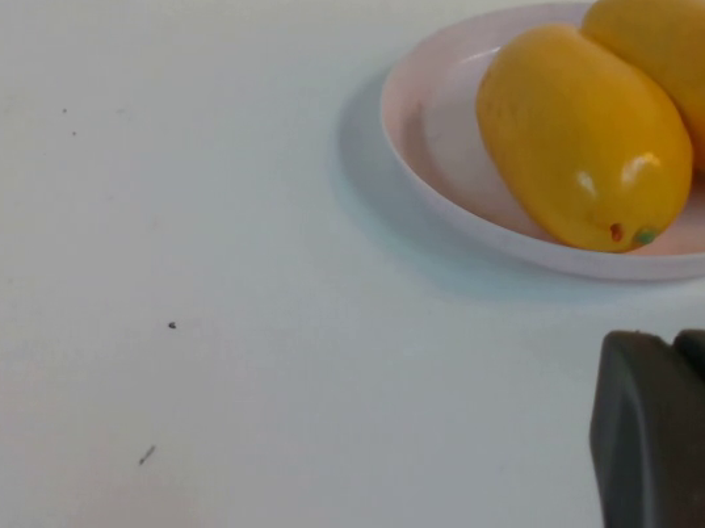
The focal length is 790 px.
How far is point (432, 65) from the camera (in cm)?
37.5
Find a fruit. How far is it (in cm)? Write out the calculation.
Location: (587, 141)
Opposite edges: (520, 202), (646, 76)
Span in the image = sqrt((646 - 520)^2 + (202 - 76)^2) = 178 px
True span ≈ 6.1 cm
Distance = focal length * true span / span in the image = 790 * 6.1 / 178 = 27.1 cm
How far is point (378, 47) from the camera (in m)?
0.408
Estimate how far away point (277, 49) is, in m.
0.408
